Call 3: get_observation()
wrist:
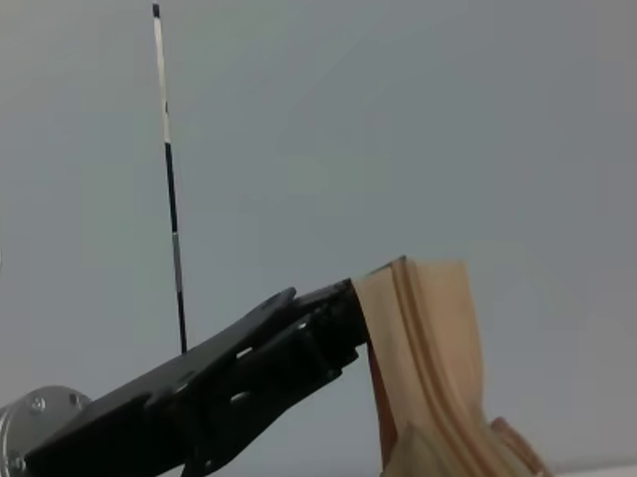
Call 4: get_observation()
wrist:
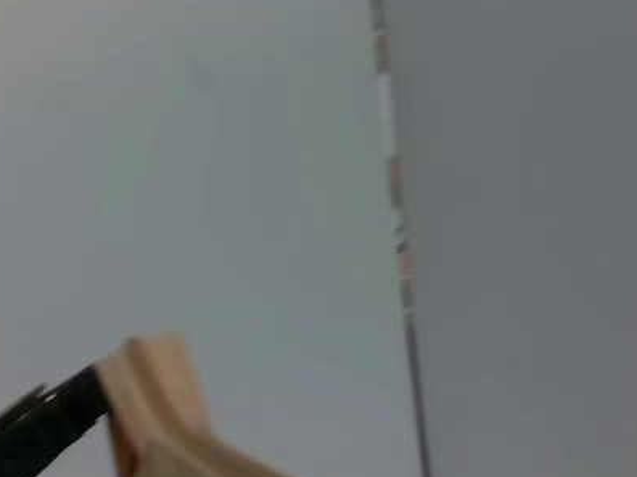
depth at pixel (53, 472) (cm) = 76.8
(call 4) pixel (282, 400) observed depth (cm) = 82.4
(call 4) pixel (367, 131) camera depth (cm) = 83.0
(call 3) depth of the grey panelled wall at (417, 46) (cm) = 69.4
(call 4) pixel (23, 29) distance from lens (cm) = 73.2
